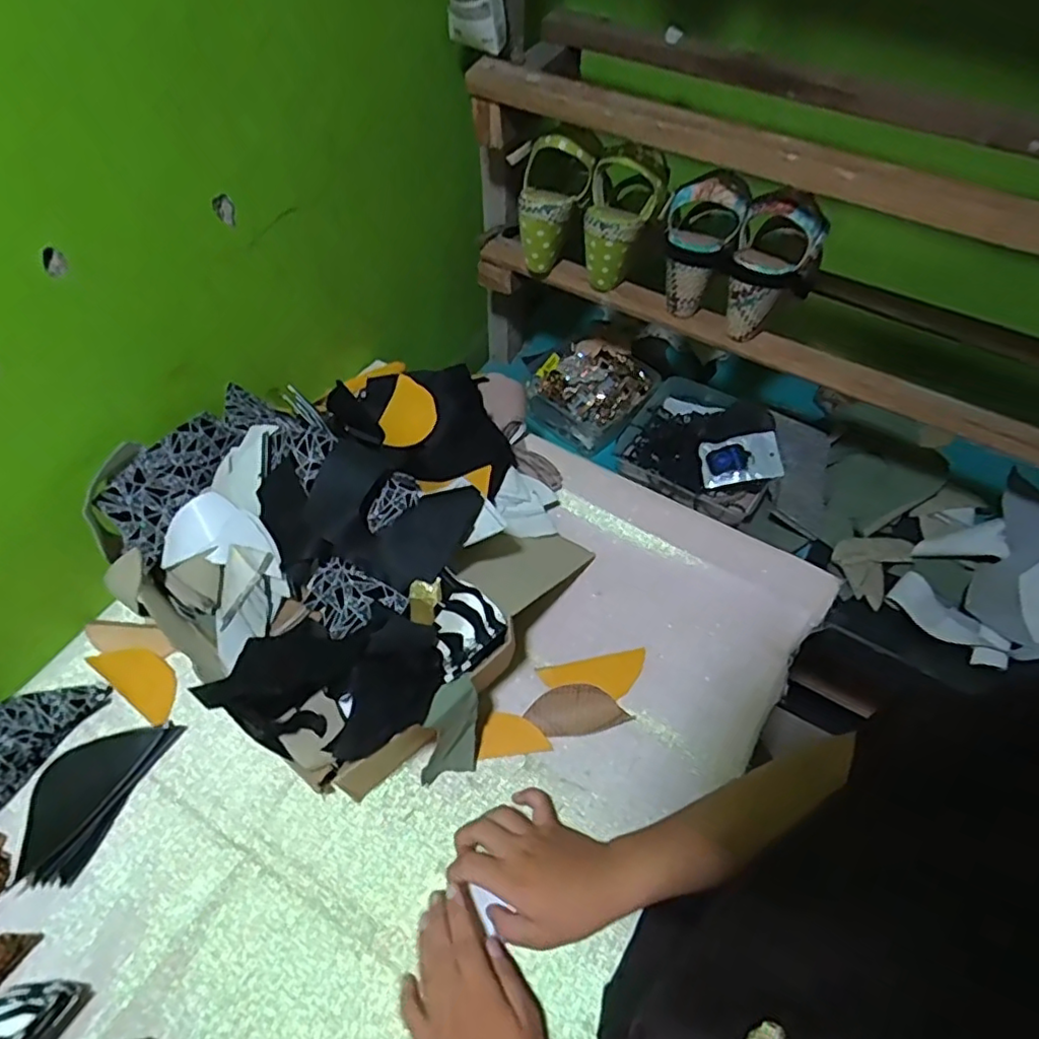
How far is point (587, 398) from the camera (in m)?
0.915
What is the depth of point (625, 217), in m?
0.674
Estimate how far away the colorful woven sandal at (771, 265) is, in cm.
66.7
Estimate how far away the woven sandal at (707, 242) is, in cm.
68.6
